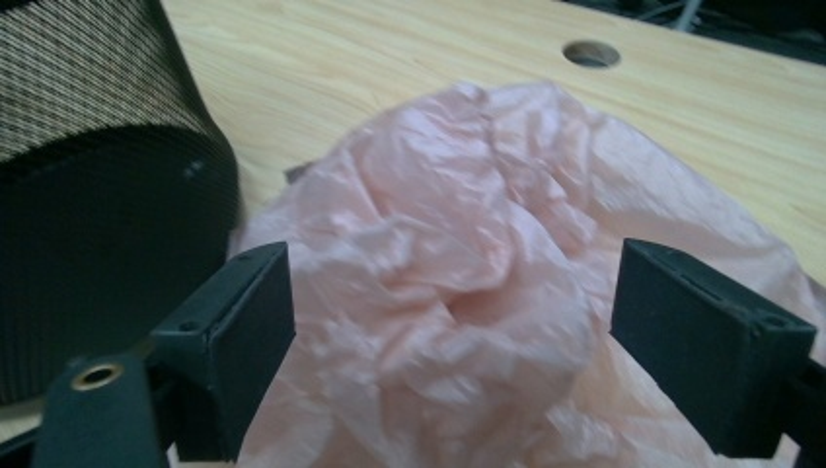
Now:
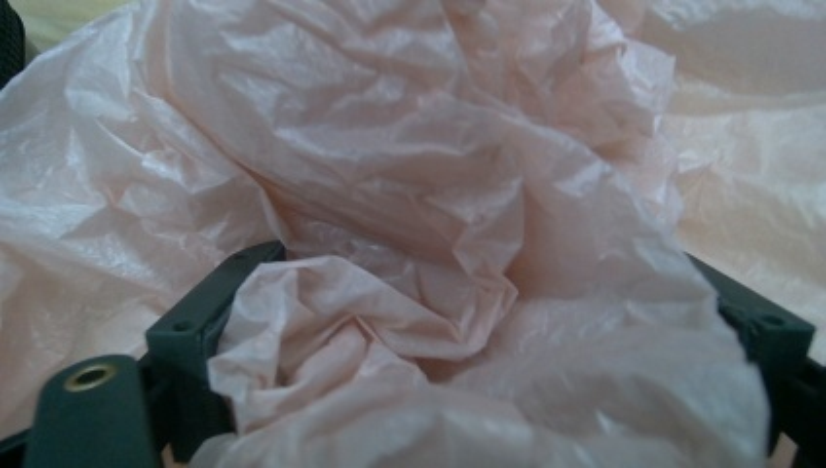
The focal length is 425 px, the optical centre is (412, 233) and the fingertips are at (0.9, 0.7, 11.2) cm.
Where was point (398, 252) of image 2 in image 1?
[458, 320]
